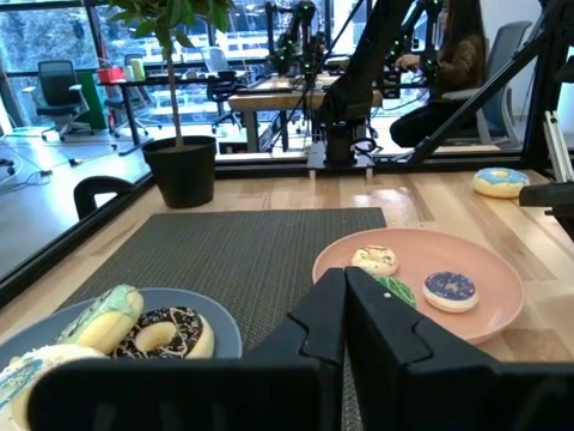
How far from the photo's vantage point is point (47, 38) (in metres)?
3.941

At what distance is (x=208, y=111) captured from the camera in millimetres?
3571

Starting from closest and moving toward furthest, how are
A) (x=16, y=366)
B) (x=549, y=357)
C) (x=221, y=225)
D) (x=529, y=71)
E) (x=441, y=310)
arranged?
1. (x=16, y=366)
2. (x=549, y=357)
3. (x=441, y=310)
4. (x=221, y=225)
5. (x=529, y=71)

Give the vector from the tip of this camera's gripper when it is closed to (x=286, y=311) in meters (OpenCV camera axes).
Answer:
(-0.017, 0.065, 0.237)

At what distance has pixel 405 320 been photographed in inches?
2.79

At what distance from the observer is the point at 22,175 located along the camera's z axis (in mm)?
3431

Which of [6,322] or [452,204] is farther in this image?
[452,204]

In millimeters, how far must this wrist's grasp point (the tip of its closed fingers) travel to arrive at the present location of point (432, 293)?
254

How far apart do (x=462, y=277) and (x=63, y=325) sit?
34.5 centimetres

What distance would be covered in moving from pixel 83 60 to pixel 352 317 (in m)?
4.682

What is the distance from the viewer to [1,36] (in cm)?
394.5

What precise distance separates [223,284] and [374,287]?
32.3cm

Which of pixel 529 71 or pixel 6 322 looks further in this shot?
pixel 529 71

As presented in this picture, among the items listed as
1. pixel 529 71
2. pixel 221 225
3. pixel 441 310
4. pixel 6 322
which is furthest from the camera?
pixel 529 71

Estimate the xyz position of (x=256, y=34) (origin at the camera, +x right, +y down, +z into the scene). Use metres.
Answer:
(-0.257, -1.555, 3.359)

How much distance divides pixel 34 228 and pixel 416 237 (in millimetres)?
2628

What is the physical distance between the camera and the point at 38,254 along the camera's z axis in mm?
459

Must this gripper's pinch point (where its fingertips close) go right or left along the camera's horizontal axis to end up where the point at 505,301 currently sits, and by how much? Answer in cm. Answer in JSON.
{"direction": "right", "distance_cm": 17.0}

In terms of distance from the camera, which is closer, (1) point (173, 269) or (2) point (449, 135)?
(1) point (173, 269)

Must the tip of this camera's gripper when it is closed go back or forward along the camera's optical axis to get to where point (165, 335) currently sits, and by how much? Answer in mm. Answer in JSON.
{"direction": "forward", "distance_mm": 177}

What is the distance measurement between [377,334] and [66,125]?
15.570 feet

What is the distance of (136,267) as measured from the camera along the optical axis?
1.451 feet

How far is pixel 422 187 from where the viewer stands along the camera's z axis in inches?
24.44

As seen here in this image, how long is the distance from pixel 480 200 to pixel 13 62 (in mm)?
4832

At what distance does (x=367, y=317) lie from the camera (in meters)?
0.075

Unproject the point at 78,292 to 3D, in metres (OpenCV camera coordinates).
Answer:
(-0.211, 0.078, 0.403)

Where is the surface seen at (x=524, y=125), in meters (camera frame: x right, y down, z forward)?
(0.429, -0.163, 0.672)
